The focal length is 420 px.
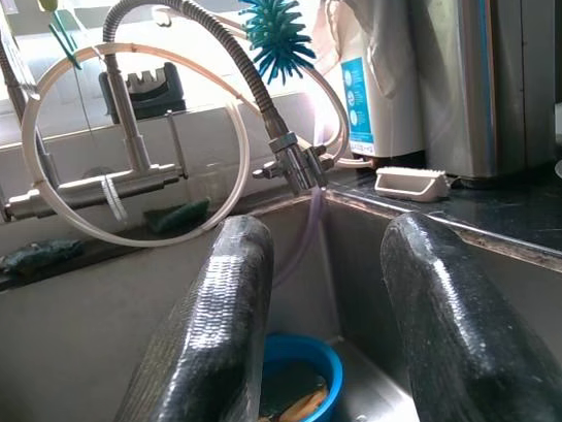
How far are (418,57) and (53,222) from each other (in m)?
0.43

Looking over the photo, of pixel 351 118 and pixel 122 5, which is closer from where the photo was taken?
pixel 122 5

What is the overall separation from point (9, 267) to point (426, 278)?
459 millimetres

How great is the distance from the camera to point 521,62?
36.4cm

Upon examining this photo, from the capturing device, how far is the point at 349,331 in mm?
541

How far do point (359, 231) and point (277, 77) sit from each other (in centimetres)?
18.6

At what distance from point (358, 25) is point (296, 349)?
1.259 ft

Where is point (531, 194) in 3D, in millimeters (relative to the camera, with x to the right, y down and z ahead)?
(217, -14, 344)

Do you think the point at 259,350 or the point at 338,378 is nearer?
the point at 259,350

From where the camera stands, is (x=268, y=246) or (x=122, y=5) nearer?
(x=268, y=246)

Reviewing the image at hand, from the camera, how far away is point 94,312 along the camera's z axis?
0.45 m

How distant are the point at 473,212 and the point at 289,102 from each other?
29.1cm

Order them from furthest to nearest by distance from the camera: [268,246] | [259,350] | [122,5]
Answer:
[122,5]
[268,246]
[259,350]

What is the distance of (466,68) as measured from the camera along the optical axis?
369 millimetres

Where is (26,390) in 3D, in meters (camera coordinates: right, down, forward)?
(-0.267, 0.189, 0.439)

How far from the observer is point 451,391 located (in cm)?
6.1

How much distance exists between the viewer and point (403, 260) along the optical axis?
0.09 m

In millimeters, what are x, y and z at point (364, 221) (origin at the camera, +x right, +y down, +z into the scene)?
(89, 11, 435)

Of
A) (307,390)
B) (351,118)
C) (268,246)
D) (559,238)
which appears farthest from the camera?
(351,118)

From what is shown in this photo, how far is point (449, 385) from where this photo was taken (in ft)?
0.20

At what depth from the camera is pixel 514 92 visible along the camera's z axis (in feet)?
1.21

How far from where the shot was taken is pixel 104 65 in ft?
1.44

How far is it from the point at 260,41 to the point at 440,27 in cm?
17.4
